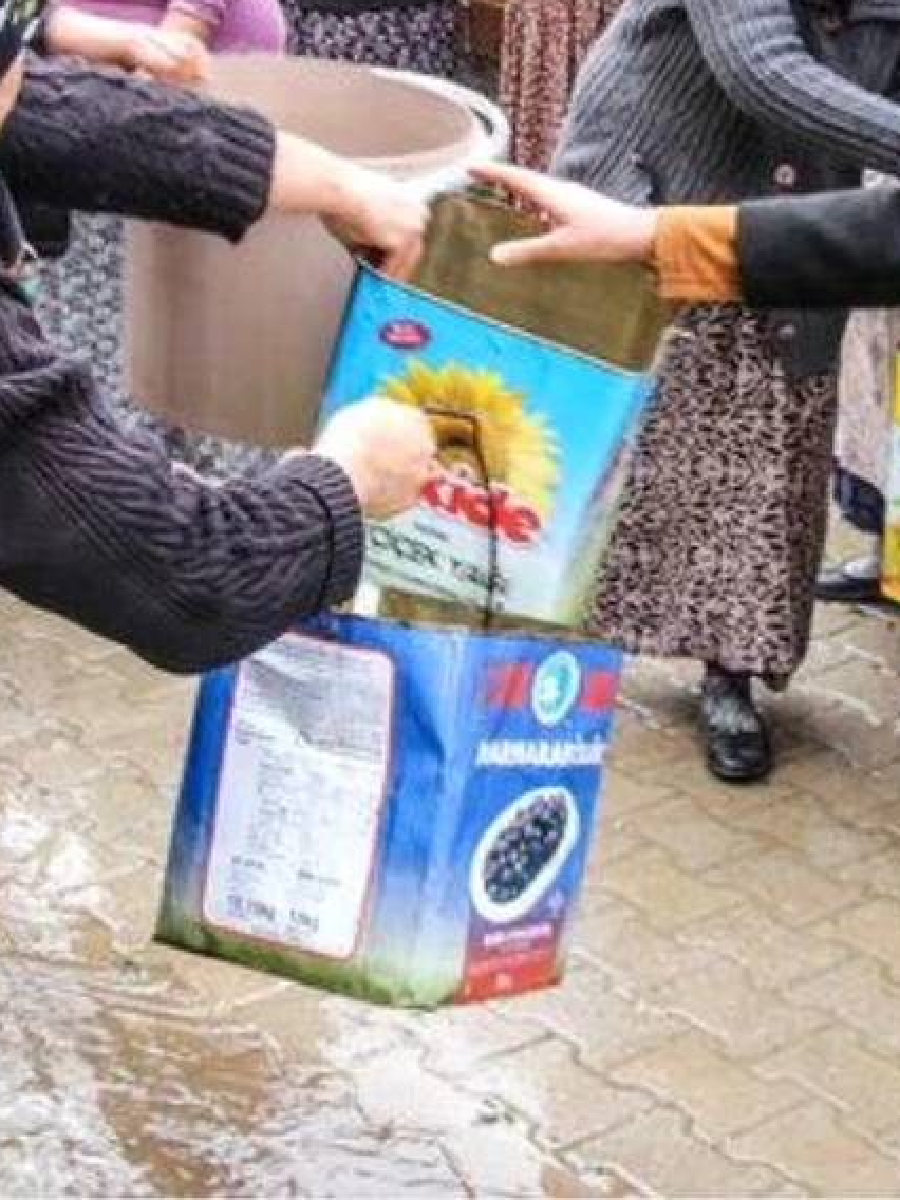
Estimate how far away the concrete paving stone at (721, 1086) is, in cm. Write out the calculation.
Edges: (615, 1068), (805, 1124)
True size ≈ 27.1 cm
Size in pixels = sqrt((805 - 615)^2 + (1124 - 1068)^2) = 198 px
Focal length ≈ 2600 px
Depth = focal length * true size / size in pixels = 2600 * 27.1 / 198 = 355.9 cm
